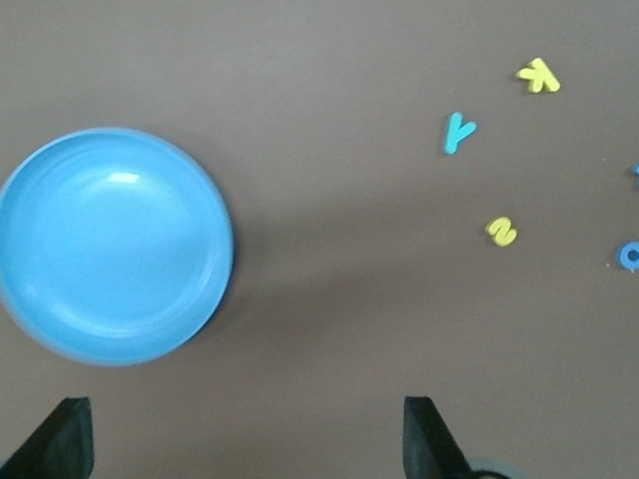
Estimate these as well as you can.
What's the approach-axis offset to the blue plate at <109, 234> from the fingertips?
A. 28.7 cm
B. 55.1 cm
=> A
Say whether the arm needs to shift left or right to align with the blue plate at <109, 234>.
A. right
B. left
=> B
